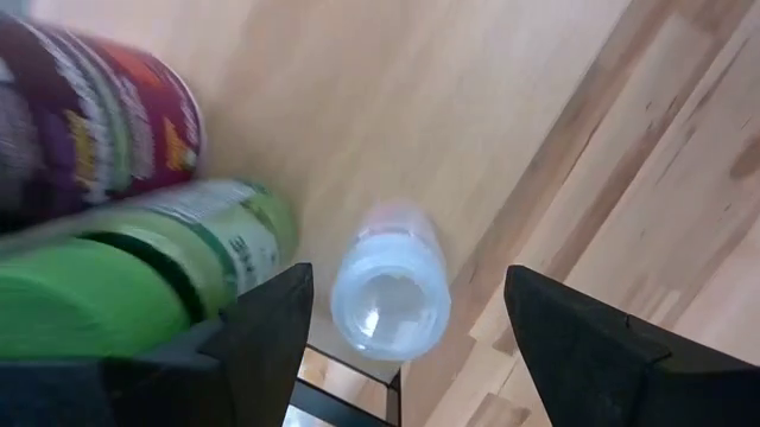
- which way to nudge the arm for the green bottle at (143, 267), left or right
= left
